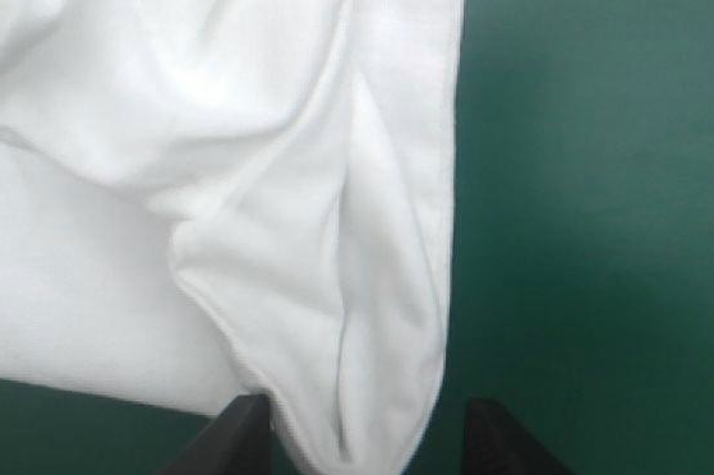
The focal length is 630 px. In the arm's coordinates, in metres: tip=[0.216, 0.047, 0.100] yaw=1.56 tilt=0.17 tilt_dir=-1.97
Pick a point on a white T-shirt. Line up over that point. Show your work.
White T-shirt: pixel (271, 192)
Spot straight below the gripper: (368, 434)
Gap right in the image ≈ -0.021 m
Gap up in the image ≈ 0.047 m
Image right, in the arm's axes = (cos(yaw), sin(yaw)) = (cos(1.56), sin(1.56)) = (0.011, 1.000)
Image up, in the arm's axes = (-sin(yaw), cos(yaw)) = (-1.000, 0.011)
Move = gap right · image right + gap up · image up = -0.021 · (0.011, 1.000) + 0.047 · (-1.000, 0.011) = (-0.047, -0.020) m
Goal = tip + move = (0.216, 0.047) + (-0.047, -0.020) = (0.169, 0.027) m
Distance to move = √((-0.047)² + (-0.020)²) = 0.051 m
Lined up already (within 0.02 m)? 0.051 ≥ 0.02, so no
